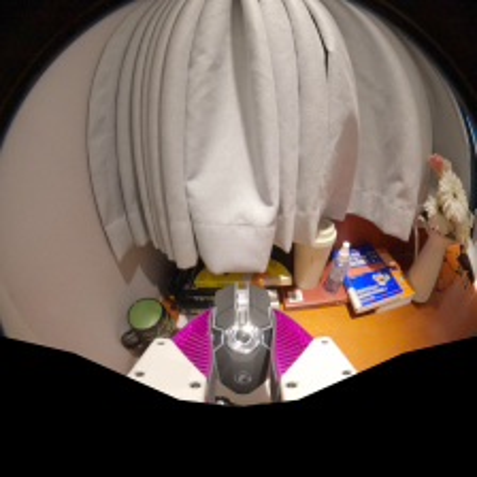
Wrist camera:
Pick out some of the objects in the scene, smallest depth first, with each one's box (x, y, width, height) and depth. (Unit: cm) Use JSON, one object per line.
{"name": "green mug", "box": [121, 298, 56, 53], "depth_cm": 29.4}
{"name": "clear spray bottle", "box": [324, 241, 25, 53], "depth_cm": 35.4}
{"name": "blue book", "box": [345, 245, 57, 68], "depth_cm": 35.9}
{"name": "beige tumbler cup", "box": [294, 219, 42, 71], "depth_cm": 37.2}
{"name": "yellow book", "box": [194, 260, 98, 27], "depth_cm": 37.6}
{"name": "red book", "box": [281, 262, 68, 49], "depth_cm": 40.2}

